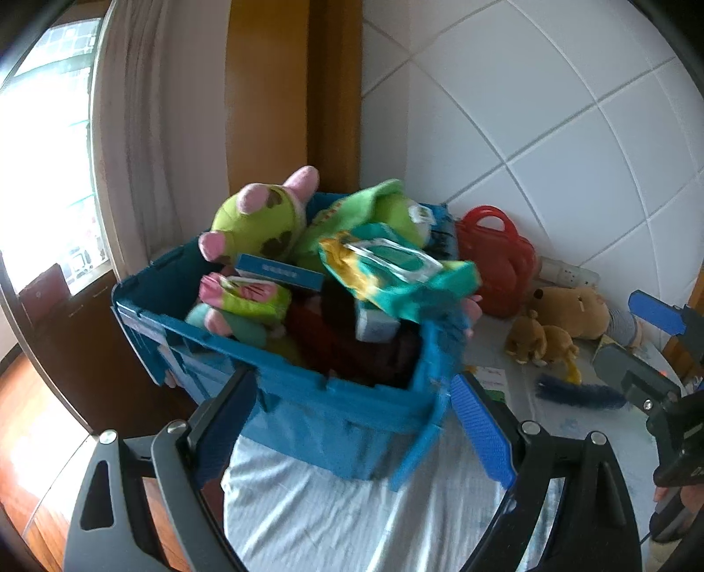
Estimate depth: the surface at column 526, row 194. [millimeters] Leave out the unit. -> 624
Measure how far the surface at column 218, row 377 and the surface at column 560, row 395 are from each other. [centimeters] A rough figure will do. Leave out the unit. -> 66
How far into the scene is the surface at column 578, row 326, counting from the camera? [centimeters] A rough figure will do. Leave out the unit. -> 56
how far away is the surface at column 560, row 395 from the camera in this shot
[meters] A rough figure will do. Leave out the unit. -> 0.45
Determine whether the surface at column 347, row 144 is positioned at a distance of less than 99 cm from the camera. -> Yep.
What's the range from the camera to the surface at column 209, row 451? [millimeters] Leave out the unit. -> 66
